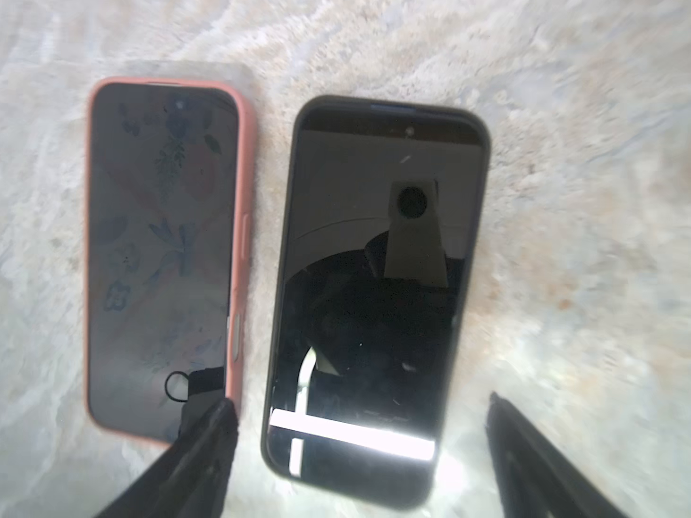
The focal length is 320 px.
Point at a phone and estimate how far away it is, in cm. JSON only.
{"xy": [387, 177], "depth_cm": 11.8}
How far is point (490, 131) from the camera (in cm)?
12.3
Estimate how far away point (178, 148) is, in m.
0.130
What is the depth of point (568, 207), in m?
0.120
